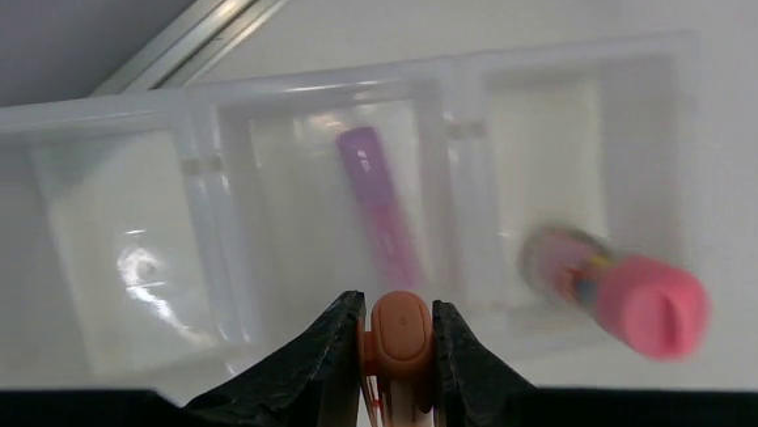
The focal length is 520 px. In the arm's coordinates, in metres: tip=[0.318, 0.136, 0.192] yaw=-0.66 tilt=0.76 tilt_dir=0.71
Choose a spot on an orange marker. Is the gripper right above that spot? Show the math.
Orange marker: at (397, 351)
Going straight down, the gripper lands at: (398, 309)
Error right in the image: about -0.004 m
Error up in the image: about -0.003 m
Image right, in the arm's axes = (cos(yaw), sin(yaw)) = (cos(-0.66), sin(-0.66)) = (0.790, -0.613)
Image up, in the arm's axes = (-sin(yaw), cos(yaw)) = (0.613, 0.790)
Move = error right * image right + error up * image up = -0.004 * (0.790, -0.613) + (-0.003) * (0.613, 0.790) = (-0.005, 0.000) m
Goal = tip + move = (0.318, 0.136) + (-0.005, 0.000) = (0.313, 0.136) m
Length of the move = sqrt((-0.005)^2 + 0.000^2) = 0.005 m
Lined up (within 0.02 m)? 0.005 < 0.02, so yes
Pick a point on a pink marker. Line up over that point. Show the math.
Pink marker: at (359, 146)
Going straight down, the gripper lands at: (398, 309)
Error right in the image: about 0.001 m
Error up in the image: about 0.057 m
Image right, in the arm's axes = (cos(yaw), sin(yaw)) = (cos(-0.66), sin(-0.66)) = (0.790, -0.613)
Image up, in the arm's axes = (-sin(yaw), cos(yaw)) = (0.613, 0.790)
Move = error right * image right + error up * image up = 0.001 * (0.790, -0.613) + 0.057 * (0.613, 0.790) = (0.036, 0.044) m
Goal = tip + move = (0.318, 0.136) + (0.036, 0.044) = (0.354, 0.180) m
Length of the move = sqrt(0.036^2 + 0.044^2) = 0.057 m
Lined up before the move (within 0.02 m)? 0.057 >= 0.02, so no
